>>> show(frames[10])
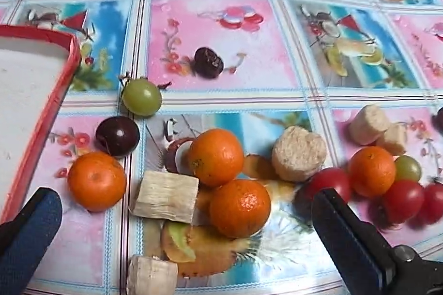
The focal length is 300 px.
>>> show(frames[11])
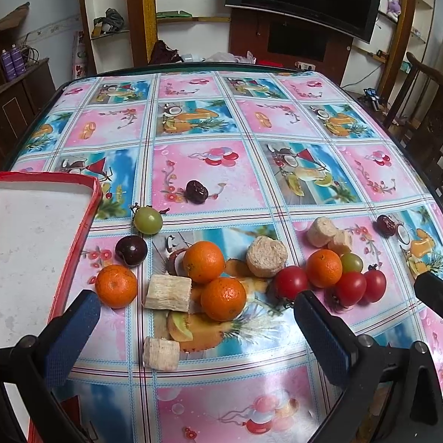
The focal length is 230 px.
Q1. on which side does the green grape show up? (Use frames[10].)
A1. left

